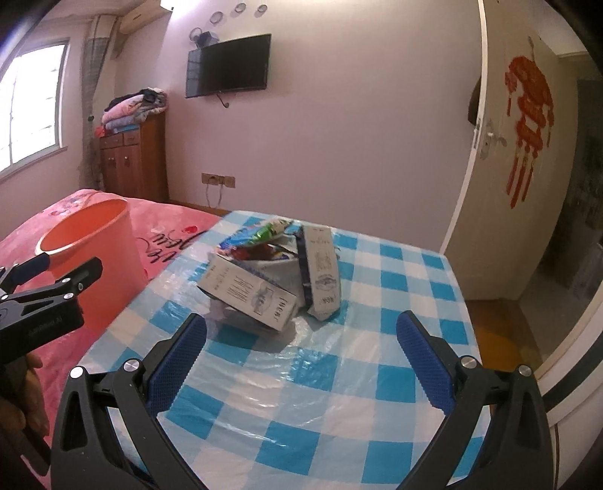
Input: Which would the camera see as farther away: the spot at pixel (153, 261) or the leaning carton seen at (320, 279)? Reply in plain English.
Output: The spot at pixel (153, 261), I'd say.
Input: Give me the depth of the flat carton seen at (252, 294). In centimeters, please. Reply in plain English.
Output: 30 centimetres from the camera.
Input: please estimate depth for the spot at pixel (367, 336)
In centimeters, please. Reply in plain English.
Output: Somewhere near 32 centimetres.
